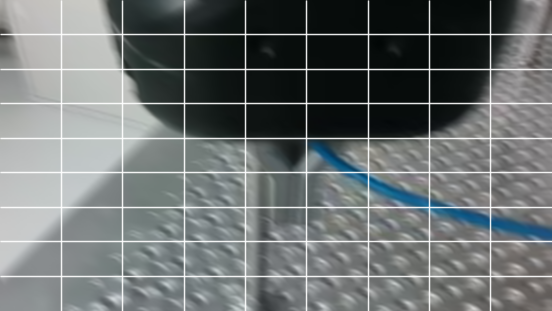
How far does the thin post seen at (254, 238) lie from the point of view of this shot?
264 millimeters
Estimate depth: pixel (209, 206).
354 millimeters
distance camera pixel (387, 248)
334 millimeters
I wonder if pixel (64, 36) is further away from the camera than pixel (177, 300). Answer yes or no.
yes
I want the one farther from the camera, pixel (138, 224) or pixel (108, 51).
pixel (108, 51)
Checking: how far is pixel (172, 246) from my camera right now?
328 millimeters
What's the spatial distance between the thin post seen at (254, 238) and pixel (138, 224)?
105 millimeters
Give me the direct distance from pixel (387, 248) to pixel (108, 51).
1359 millimeters
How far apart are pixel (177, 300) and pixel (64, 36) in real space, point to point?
1443 millimeters
